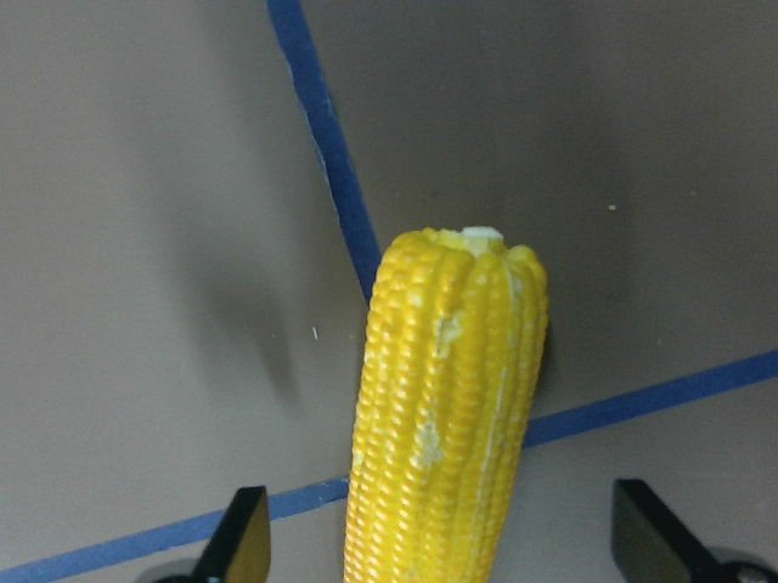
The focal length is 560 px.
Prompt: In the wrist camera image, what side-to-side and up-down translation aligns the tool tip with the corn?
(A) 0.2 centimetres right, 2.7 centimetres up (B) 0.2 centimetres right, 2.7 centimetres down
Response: (A) 0.2 centimetres right, 2.7 centimetres up

